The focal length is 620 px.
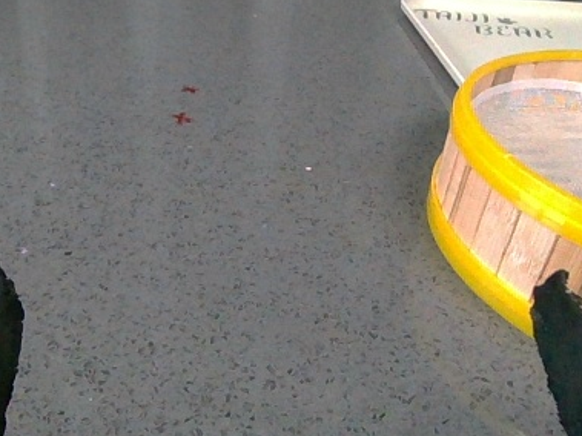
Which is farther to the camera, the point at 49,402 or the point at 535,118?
the point at 535,118

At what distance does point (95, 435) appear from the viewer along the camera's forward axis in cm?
21.1

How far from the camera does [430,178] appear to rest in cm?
38.1

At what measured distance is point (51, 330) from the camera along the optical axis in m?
0.24

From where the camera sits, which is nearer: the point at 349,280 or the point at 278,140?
the point at 349,280

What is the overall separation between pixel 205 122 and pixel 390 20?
329 mm

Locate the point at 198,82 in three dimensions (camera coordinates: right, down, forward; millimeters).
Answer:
(-72, -107, 471)

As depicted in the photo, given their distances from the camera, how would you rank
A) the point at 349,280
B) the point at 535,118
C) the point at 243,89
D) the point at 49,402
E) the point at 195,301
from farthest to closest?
the point at 243,89, the point at 535,118, the point at 349,280, the point at 195,301, the point at 49,402

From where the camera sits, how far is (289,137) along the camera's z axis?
1.336 ft

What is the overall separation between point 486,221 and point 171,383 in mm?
153

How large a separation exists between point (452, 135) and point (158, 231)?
15.7cm

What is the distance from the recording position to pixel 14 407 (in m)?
0.21

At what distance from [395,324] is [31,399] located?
0.497 feet

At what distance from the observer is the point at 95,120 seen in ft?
1.31

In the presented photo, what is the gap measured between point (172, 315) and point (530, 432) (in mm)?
143

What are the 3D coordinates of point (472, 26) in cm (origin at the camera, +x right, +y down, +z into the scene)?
(18.6, -19.8, 64.4)

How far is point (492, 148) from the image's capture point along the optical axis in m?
0.28

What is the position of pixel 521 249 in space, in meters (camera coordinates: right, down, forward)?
(0.095, 0.013, 0.269)

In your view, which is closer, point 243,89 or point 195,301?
point 195,301

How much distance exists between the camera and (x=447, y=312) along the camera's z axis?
0.28 meters

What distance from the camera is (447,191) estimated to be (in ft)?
1.04

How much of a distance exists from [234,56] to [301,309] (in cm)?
31.2

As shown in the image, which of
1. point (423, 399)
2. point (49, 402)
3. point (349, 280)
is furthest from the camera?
point (349, 280)
